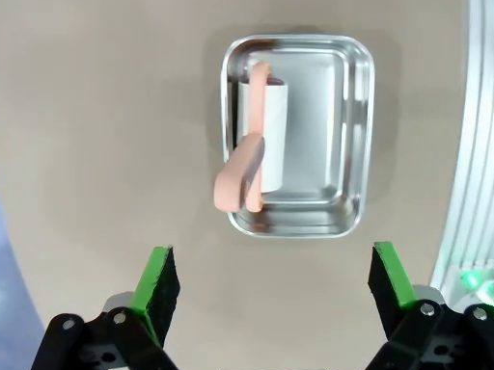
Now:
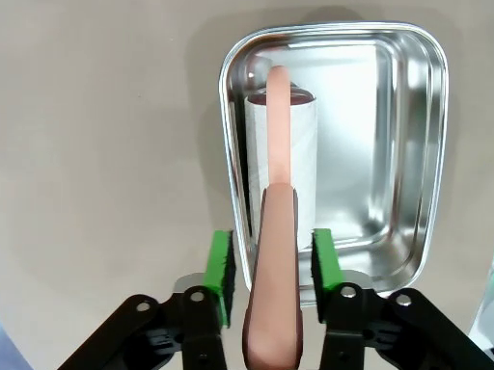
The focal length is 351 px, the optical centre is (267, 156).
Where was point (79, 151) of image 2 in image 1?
[116, 114]
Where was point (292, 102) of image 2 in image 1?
[268, 83]
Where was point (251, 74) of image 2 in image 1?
[245, 67]
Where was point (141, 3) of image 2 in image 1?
[175, 13]
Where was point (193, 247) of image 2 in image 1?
[191, 196]
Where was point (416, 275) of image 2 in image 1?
[355, 225]
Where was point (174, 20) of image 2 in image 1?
[196, 28]
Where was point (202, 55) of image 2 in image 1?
[213, 53]
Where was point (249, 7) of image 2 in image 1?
[248, 23]
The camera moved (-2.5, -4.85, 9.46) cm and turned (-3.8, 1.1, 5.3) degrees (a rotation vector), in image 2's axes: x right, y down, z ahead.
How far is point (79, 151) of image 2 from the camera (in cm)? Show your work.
In image 1: (116, 114)
Lens distortion: too large to triangulate
Depth by eye: about 24.6 cm
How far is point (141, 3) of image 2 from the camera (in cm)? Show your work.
In image 1: (175, 13)
Lens distortion: too large to triangulate
Depth by eye: about 20.9 cm
